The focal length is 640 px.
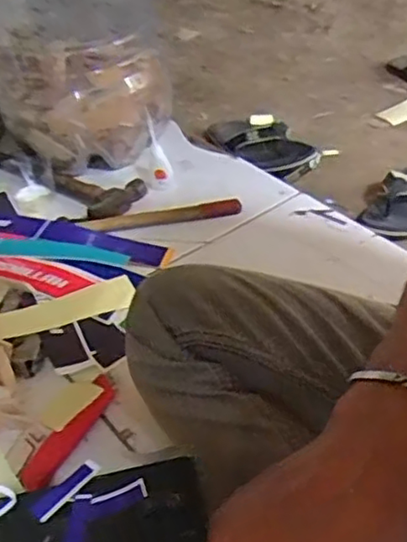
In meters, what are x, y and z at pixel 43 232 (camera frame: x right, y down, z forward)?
(-0.192, -0.044, 0.811)

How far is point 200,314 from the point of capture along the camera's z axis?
50.9 cm

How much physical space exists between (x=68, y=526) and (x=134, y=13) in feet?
2.292

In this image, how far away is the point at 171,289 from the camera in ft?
1.731

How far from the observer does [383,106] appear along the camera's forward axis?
1.346 m

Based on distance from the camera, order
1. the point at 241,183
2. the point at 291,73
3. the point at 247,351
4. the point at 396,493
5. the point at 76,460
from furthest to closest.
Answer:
the point at 291,73 → the point at 241,183 → the point at 76,460 → the point at 247,351 → the point at 396,493

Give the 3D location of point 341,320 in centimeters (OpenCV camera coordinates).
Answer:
(10.7, 3.9, 48.9)

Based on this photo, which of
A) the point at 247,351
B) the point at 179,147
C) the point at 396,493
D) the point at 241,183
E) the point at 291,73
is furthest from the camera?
the point at 291,73

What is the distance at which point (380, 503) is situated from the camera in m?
0.272

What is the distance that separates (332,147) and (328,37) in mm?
560

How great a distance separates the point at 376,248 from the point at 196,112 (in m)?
0.678

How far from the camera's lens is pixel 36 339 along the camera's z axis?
26.07 inches

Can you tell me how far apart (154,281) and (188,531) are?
0.747ft

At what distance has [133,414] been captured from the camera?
0.607m

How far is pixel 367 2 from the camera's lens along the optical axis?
1796 millimetres

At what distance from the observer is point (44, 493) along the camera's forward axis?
400 mm

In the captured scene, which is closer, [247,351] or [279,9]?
[247,351]

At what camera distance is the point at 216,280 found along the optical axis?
0.525m

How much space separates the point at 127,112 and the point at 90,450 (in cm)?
52.5

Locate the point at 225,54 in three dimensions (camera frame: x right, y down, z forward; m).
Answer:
(0.054, -0.487, 1.513)

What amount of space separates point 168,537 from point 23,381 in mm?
318

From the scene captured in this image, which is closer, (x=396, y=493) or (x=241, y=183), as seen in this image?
(x=396, y=493)

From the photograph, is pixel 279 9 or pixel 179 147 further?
pixel 279 9
